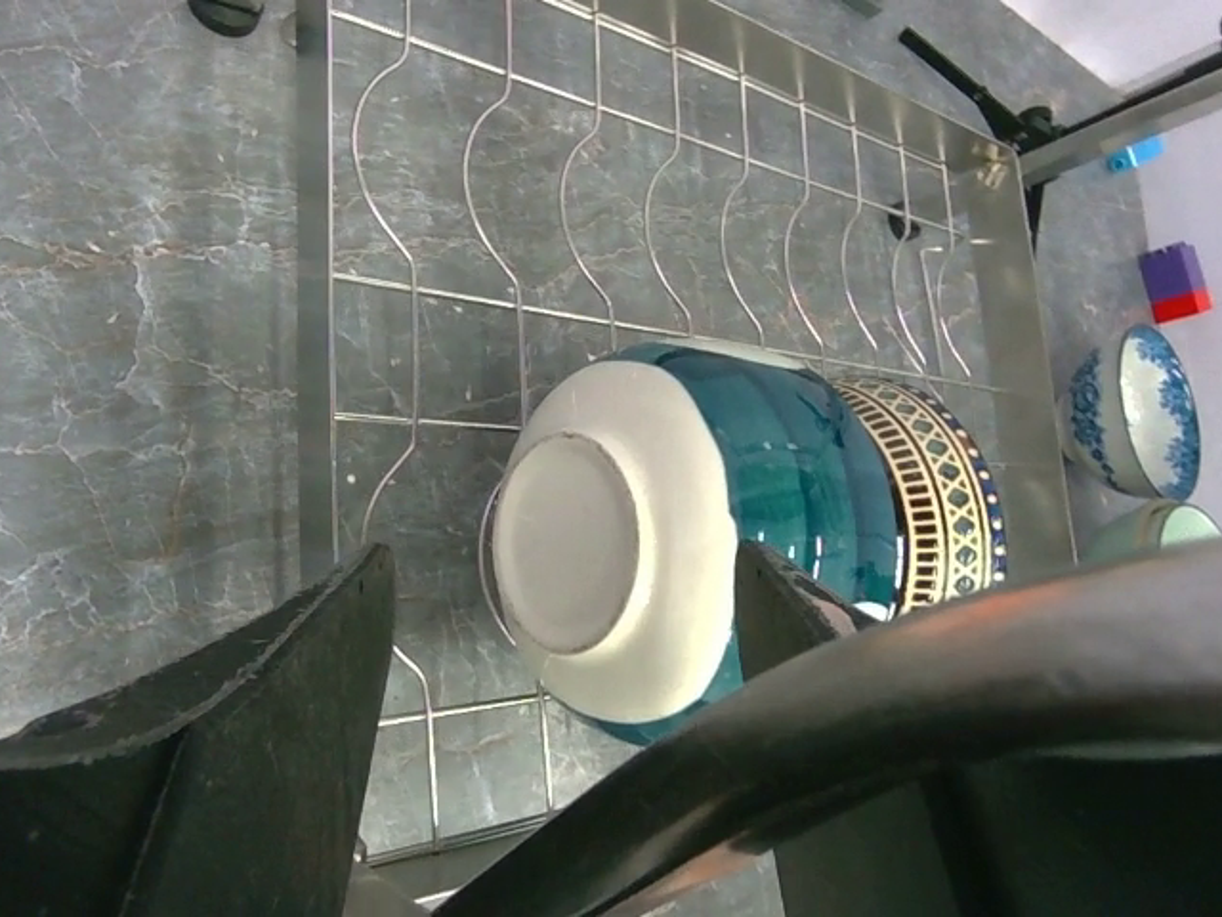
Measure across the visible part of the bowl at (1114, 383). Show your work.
Actual size ≈ 9.7 cm
Edge pixels: (1117, 342), (1140, 495)
Size in the image = √((1140 − 1117)² + (495 − 342)²) = 155 px
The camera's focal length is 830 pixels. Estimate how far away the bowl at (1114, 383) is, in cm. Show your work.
Depth = focal length × actual size / size in the image = 830 × 9.7 / 155 = 51.9 cm
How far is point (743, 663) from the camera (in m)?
0.137
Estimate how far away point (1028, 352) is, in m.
0.549
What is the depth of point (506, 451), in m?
0.311
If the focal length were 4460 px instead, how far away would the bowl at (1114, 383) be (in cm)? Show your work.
Depth = focal length × actual size / size in the image = 4460 × 9.7 / 155 = 279.1 cm
